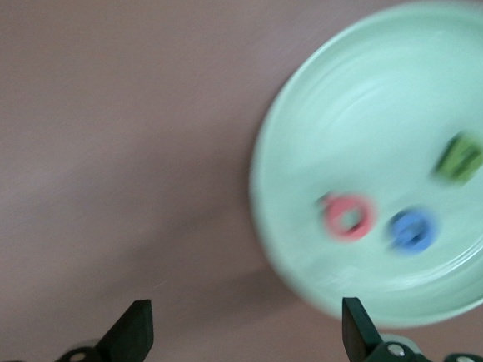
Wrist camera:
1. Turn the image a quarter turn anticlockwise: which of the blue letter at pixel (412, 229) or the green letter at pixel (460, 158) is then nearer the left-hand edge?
the green letter
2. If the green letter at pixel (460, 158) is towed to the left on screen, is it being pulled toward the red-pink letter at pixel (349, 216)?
yes
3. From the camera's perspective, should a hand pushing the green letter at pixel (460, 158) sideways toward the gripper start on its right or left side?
right
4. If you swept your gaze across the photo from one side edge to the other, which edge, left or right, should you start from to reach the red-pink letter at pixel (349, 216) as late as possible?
left
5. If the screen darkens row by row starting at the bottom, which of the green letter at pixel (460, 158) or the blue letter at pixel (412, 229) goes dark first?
the blue letter
